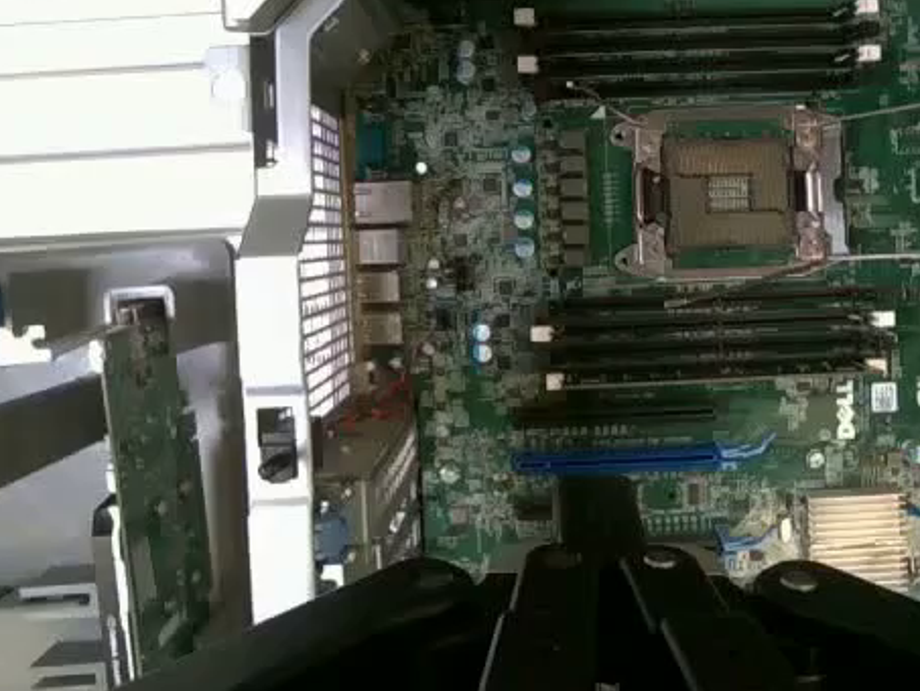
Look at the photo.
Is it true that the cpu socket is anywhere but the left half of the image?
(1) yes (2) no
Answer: 1
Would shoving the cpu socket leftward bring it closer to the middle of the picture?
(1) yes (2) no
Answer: 1
